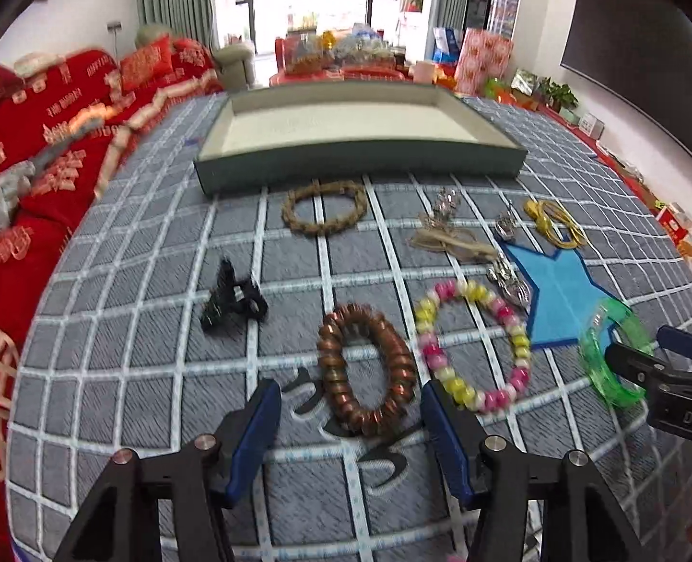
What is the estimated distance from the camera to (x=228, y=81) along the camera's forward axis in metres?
1.842

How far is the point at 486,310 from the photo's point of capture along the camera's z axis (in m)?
0.152

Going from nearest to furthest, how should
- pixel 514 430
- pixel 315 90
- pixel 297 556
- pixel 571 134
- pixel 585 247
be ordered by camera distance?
pixel 297 556
pixel 514 430
pixel 585 247
pixel 315 90
pixel 571 134

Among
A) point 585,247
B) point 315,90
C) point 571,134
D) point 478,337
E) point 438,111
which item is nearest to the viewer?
point 478,337

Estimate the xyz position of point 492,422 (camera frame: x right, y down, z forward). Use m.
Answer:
(0.067, 0.063, 0.112)

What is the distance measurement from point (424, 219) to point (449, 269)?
4.5 cm

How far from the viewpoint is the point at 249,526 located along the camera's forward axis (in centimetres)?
8.3

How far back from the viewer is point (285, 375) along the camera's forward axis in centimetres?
12.6

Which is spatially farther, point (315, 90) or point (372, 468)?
point (315, 90)

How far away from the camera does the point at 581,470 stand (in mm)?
50

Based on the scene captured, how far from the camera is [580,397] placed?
117mm

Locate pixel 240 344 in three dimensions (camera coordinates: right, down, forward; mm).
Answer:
(-51, 30, 135)

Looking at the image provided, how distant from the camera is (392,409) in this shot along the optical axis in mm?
103

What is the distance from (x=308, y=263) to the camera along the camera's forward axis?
0.168 metres

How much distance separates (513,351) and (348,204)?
14.2cm

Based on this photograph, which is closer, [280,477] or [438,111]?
[280,477]

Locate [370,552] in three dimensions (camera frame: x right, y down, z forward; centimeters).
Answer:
(0.9, 10.4, 7.8)

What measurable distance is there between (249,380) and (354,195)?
14.5cm

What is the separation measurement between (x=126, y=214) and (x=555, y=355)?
1.107ft

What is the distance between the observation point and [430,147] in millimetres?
213

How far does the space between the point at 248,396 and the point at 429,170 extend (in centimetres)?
21.7

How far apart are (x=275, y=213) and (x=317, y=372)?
11.6 cm
